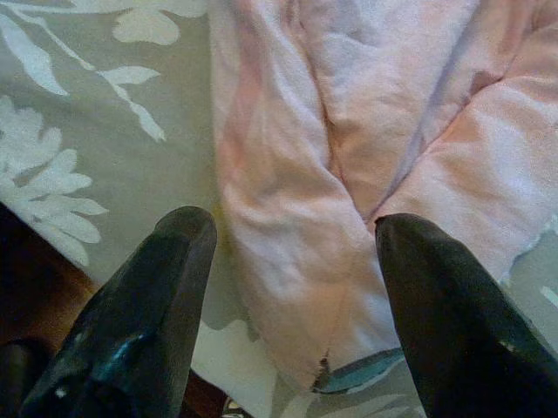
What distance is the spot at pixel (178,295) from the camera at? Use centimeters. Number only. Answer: 6.4
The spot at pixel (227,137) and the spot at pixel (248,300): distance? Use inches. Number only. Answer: 2.4
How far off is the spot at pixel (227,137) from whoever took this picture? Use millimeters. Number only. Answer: 125
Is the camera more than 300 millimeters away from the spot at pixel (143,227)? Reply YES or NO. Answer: NO
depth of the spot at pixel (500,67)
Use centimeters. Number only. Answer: 13.5
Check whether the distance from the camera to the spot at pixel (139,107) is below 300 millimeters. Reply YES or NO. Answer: YES
